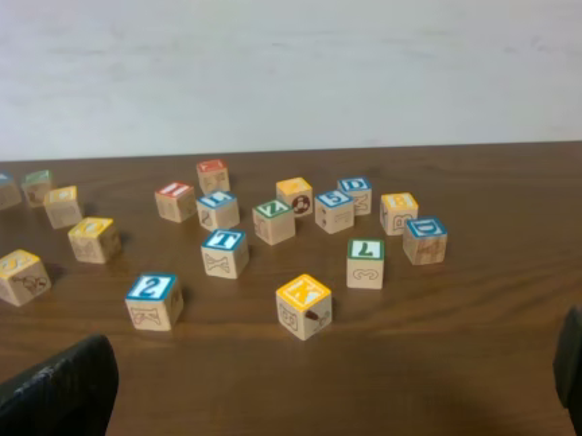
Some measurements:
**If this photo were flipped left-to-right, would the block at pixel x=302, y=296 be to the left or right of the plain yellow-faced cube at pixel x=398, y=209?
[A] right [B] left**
[A]

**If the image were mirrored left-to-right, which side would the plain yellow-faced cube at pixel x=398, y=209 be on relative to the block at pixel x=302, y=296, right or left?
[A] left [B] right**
[A]

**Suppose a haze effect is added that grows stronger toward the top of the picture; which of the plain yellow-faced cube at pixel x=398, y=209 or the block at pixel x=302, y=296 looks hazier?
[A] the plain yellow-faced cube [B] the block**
[A]

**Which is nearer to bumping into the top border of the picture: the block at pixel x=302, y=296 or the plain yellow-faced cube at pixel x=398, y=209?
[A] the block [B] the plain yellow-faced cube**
[B]

